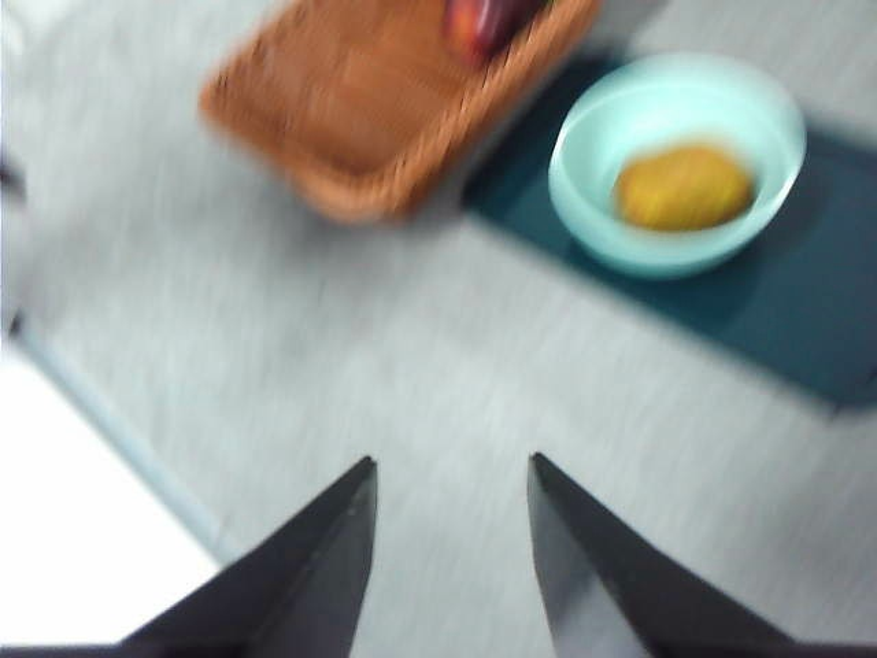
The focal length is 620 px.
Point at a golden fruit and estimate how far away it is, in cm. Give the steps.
Location: (681, 189)
Edge pixels: (680, 142), (686, 231)
Span in the image = √((686 - 680)² + (231 - 142)²) = 89 px
True span ≈ 4.9 cm
Depth = focal length × true span / span in the image = 620 × 4.9 / 89 = 34.1 cm
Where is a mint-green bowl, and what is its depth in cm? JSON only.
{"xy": [591, 150], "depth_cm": 35.8}
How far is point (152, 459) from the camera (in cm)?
38.6
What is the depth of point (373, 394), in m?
0.367
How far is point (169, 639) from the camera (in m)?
0.067
